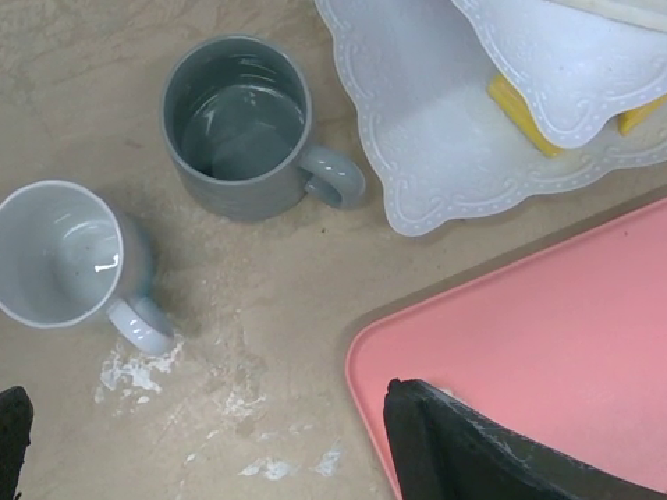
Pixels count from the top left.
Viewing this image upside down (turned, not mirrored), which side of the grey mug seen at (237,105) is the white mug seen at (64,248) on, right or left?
right
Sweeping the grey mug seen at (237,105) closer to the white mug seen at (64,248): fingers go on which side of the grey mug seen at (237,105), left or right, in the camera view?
right
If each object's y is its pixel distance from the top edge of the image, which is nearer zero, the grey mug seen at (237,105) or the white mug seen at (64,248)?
the grey mug
